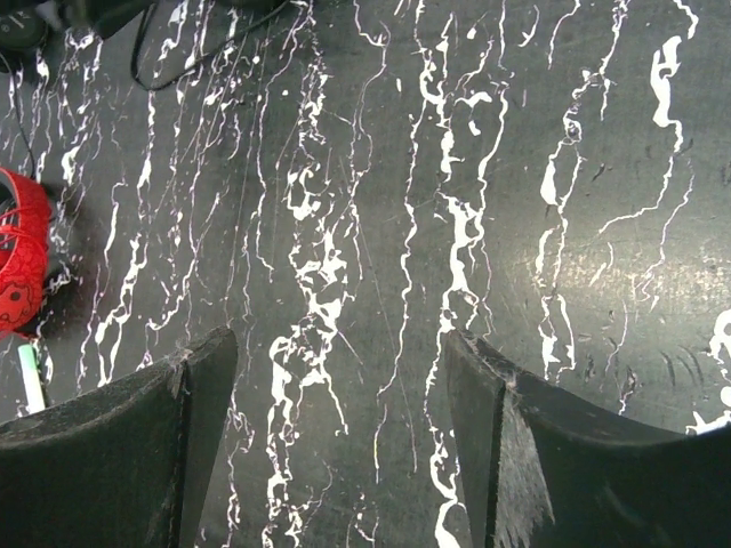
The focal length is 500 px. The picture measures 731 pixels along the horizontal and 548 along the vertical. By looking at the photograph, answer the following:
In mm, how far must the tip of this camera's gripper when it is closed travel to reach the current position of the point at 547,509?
89

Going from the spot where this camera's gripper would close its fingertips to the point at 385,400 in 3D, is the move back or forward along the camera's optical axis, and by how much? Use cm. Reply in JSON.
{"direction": "forward", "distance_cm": 19.3}

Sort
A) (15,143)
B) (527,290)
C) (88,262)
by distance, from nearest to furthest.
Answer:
1. (527,290)
2. (88,262)
3. (15,143)

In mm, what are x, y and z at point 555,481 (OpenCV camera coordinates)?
(25, 27, 65)

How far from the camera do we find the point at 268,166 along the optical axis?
1.340 ft

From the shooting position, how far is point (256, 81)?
1.394 ft

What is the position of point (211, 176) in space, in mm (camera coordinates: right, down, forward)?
(-136, -86, 436)

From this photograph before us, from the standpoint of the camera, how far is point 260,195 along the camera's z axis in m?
0.409

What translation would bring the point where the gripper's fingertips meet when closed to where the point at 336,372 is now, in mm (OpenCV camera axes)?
(-13, 53, 212)

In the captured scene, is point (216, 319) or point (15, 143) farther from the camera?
point (15, 143)

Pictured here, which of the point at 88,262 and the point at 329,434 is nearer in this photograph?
the point at 329,434

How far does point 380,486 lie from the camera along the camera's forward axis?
1.103 ft

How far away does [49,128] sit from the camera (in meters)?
0.557

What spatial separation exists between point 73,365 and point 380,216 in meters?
0.363

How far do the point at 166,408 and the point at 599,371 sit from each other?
0.849ft

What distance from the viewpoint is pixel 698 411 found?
261 millimetres

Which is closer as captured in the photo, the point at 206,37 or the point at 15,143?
the point at 206,37

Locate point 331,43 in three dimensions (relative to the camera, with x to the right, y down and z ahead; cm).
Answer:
(-2.7, -18.2, 39.3)

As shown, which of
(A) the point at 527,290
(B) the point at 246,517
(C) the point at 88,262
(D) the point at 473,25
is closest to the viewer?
(A) the point at 527,290

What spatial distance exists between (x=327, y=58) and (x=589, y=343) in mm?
286

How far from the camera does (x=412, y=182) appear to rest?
0.349m

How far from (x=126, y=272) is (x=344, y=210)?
24.2 centimetres

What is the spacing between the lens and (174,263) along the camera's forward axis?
447mm

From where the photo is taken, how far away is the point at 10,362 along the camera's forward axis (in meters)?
0.548

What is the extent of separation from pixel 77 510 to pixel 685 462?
0.071 metres

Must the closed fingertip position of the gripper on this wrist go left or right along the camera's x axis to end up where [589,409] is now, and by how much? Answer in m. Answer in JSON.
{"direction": "right", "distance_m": 0.047}

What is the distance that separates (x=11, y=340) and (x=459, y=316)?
51.5 cm
